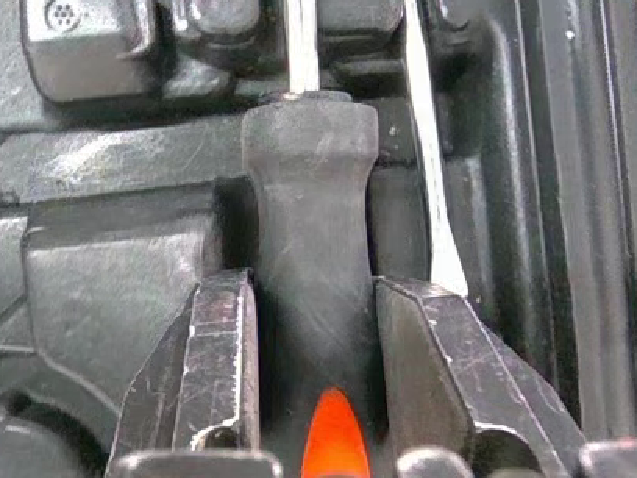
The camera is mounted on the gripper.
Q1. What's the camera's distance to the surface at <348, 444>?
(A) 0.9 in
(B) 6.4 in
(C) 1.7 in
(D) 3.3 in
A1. D

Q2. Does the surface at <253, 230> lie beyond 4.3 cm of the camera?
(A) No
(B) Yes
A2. B

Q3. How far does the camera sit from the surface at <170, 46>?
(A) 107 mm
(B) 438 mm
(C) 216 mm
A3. A

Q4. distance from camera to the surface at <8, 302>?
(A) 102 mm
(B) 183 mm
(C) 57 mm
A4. A

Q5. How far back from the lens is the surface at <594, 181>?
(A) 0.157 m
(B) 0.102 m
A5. B

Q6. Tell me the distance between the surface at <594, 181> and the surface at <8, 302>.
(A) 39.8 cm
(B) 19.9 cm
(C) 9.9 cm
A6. C

